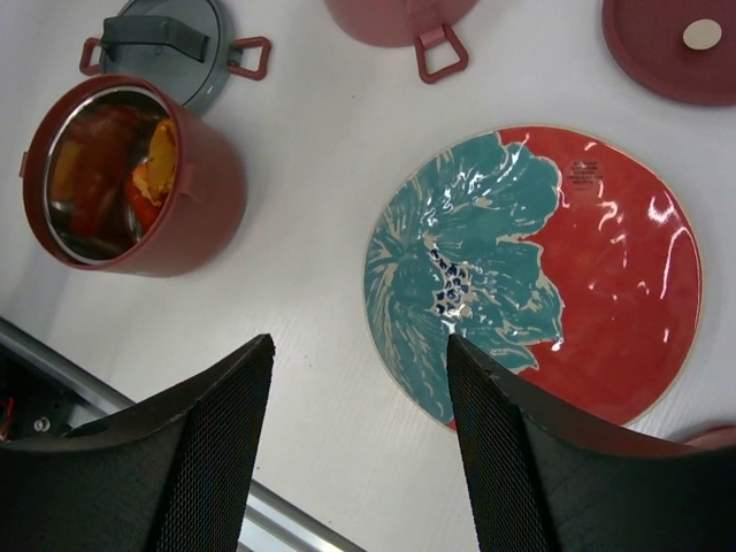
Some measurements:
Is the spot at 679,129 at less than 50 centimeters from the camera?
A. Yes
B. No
A.

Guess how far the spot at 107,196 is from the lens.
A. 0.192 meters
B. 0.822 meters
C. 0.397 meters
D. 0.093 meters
C.

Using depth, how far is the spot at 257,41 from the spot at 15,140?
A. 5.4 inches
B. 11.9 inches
B.

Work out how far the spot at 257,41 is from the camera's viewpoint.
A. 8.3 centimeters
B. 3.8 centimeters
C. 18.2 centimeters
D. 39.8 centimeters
D.

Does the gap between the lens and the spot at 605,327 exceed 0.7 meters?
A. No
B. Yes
A.

